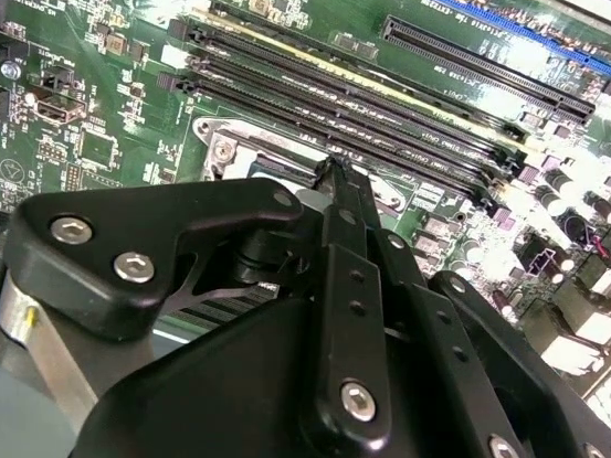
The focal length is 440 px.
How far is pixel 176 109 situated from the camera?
0.196 metres

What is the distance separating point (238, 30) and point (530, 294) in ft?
0.627

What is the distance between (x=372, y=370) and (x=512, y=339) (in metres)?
0.053

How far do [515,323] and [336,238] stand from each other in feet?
0.565

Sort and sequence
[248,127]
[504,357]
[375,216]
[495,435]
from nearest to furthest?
[495,435] < [504,357] < [375,216] < [248,127]

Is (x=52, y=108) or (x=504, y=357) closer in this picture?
(x=504, y=357)

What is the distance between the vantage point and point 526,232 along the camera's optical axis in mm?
210

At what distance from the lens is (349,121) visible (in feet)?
0.613

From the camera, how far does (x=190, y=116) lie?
0.197 metres

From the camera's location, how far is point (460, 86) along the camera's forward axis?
0.181 metres

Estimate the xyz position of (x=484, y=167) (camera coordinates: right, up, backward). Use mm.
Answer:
(79, 27, -192)

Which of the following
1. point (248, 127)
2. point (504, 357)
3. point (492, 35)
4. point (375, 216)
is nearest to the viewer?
point (504, 357)

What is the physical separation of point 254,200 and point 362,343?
0.151 feet

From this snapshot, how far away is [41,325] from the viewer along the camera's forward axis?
2.80 inches

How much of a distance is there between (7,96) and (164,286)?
0.184m

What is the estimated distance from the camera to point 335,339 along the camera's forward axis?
7.3 centimetres

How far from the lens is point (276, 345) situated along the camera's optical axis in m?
0.077

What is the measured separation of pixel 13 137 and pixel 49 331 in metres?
0.183

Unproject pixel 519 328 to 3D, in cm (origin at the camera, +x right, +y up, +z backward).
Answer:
(11.5, -5.3, -23.4)

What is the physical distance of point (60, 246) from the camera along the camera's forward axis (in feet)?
0.224

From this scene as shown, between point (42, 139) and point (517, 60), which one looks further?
point (42, 139)

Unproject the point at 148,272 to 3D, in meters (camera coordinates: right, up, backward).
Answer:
(-0.026, -0.007, -0.073)

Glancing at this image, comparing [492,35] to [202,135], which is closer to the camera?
[492,35]
